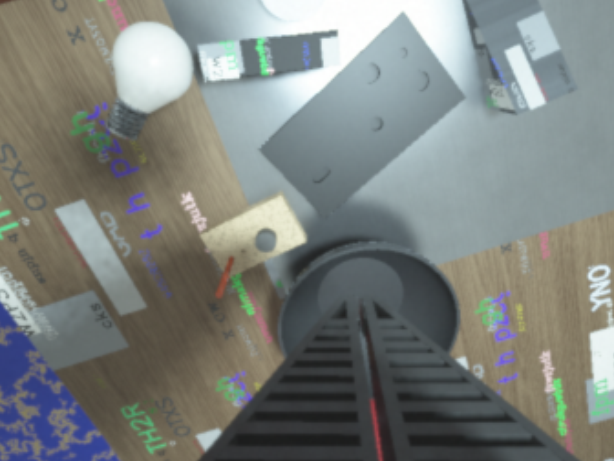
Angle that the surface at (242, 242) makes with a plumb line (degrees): 89
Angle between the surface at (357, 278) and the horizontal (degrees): 0
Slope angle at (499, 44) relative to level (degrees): 25
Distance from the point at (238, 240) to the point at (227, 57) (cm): 15.4
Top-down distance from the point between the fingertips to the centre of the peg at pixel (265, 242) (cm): 8.7
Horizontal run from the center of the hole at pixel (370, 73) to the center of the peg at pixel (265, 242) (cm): 16.4
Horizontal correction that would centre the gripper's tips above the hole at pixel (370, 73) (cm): 7.7
